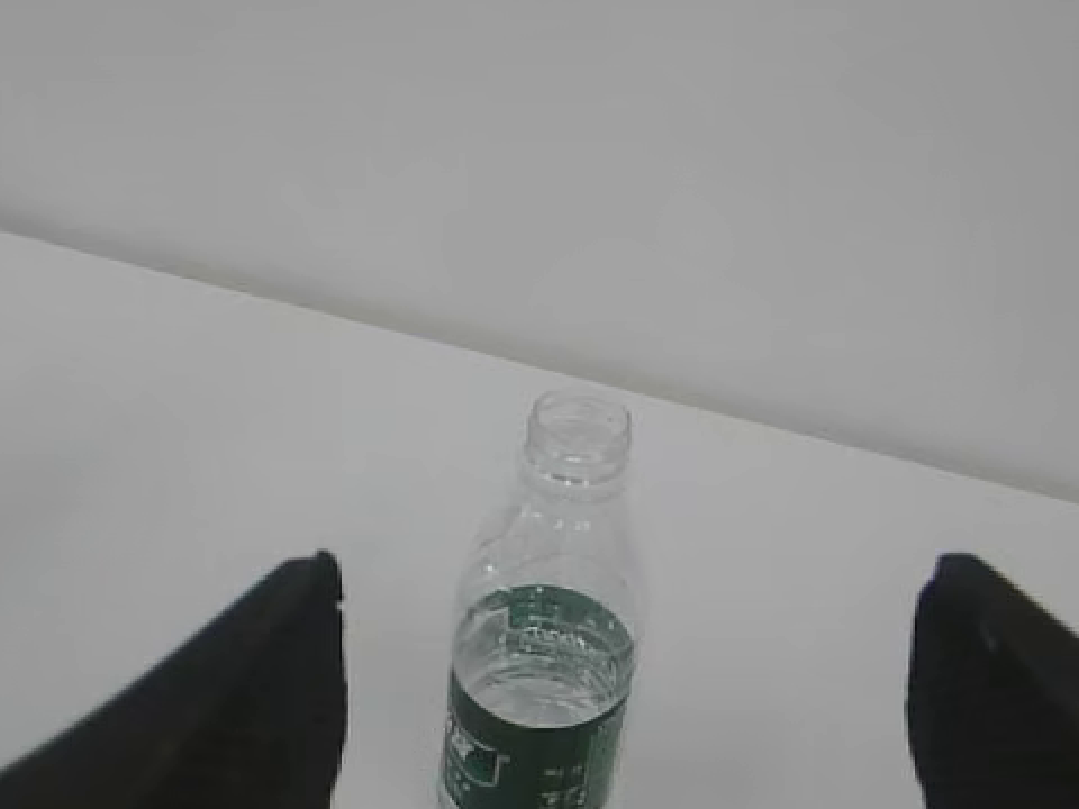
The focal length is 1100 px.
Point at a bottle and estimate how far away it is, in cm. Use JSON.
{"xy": [547, 628], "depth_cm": 32.3}
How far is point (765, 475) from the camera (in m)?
0.59
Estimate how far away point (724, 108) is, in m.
0.55
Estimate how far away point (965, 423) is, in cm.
61.8
